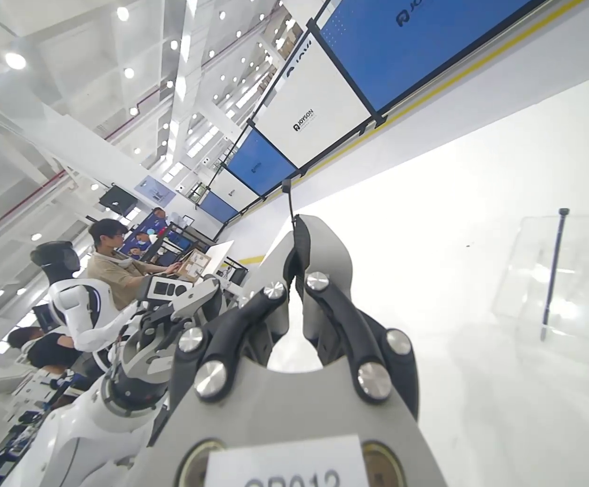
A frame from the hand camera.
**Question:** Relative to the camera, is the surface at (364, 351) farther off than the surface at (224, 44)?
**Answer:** no

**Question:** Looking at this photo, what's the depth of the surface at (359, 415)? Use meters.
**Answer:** The depth is 0.05 m.

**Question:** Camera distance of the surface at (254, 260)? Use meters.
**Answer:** 2.70 m, roughly.

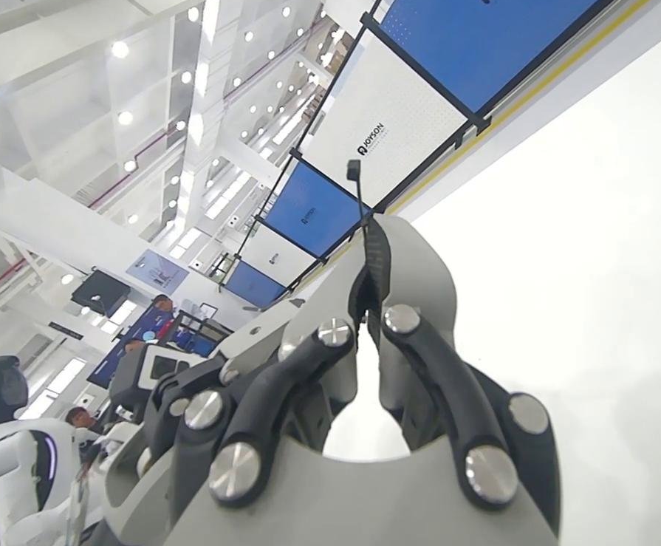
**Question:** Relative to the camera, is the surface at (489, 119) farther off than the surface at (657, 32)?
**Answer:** yes

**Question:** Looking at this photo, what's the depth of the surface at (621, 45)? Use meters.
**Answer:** The depth is 1.22 m.

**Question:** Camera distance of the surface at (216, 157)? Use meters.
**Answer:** 7.35 m, roughly.

